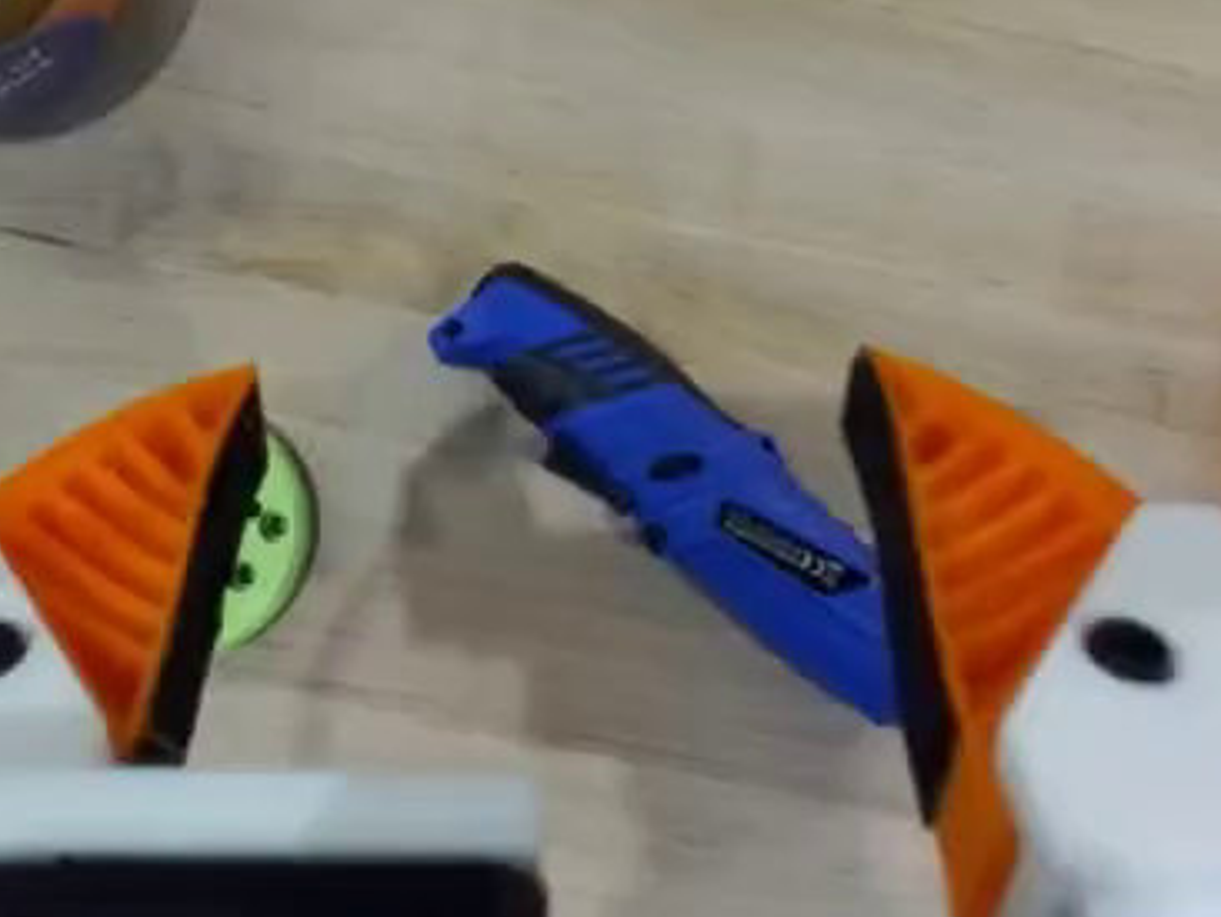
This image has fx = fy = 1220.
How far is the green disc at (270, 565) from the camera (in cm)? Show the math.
Actual size ~ 6.0 cm
Edges: (251, 639), (299, 462)
Apparent size = sqrt((299 - 251)**2 + (639 - 462)**2) = 183 px
Depth = focal length * actual size / apparent size = 1220 * 6.0 / 183 = 40.0 cm
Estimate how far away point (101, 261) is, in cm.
43.8
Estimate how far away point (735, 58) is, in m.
0.451
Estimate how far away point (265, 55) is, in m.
0.450
